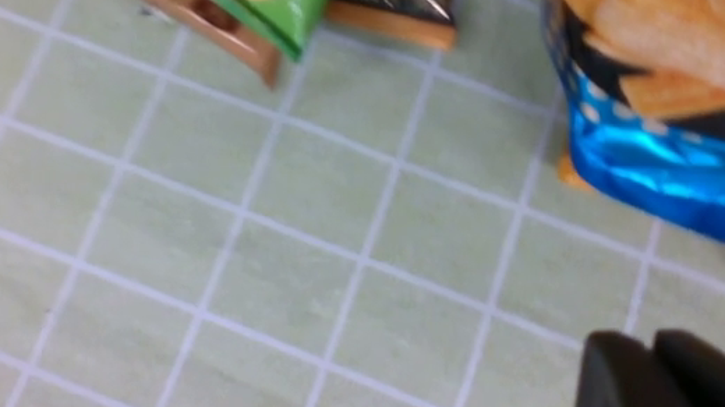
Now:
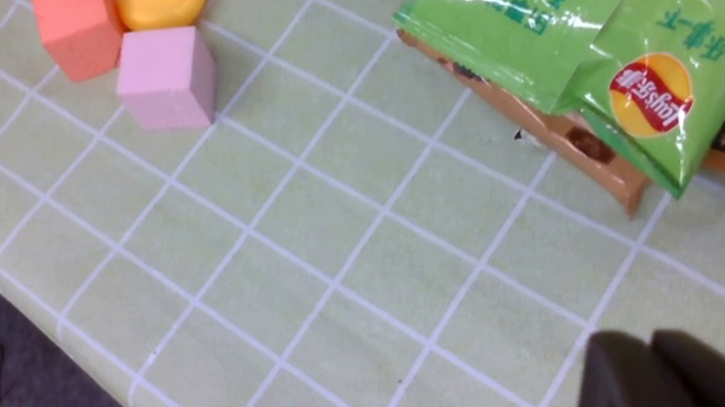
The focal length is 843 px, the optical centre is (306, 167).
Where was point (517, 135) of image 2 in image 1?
[145, 12]
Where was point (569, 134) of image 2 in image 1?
[192, 4]
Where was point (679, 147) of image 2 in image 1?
[293, 6]
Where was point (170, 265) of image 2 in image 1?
out of view
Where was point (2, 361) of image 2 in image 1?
out of view
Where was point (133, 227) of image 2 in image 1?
out of view
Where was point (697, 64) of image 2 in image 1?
out of view
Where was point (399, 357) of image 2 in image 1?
[43, 284]
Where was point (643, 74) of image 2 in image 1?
out of view
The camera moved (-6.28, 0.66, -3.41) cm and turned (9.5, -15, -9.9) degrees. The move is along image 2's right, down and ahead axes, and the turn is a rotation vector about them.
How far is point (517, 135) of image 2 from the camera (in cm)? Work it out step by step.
Match in image 1: (145, 12)
Lens distortion: small
Corrected for the turn = (145, 12) rotated by (-9.5, 15, 9.9) degrees = (384, 149)
Disparity in x = 384 - 517 = -133 px
Pixels from centre = 384 - 306 = 78 px
Depth = (focal length · move right - pixels from centre · move ahead) / disparity = (843 · (-6.28) - 78 · (-3.41)) / (-133) = (-5294.04 - (-265.98)) / (-133) = -5028.06 / (-133) = 37.8 cm
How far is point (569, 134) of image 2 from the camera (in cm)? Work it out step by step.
Match in image 1: (192, 4)
Lens distortion: small
Corrected for the turn = (192, 4) rotated by (-9.5, 15, 9.9) degrees = (431, 148)
Disparity in x = 431 - 569 = -138 px
Pixels from centre = 431 - 306 = 125 px
Depth = (focal length · move right - pixels from centre · move ahead) / disparity = (843 · (-6.28) - 125 · (-3.41)) / (-138) = (-5294.04 - (-426.25)) / (-138) = -4867.79 / (-138) = 35.3 cm
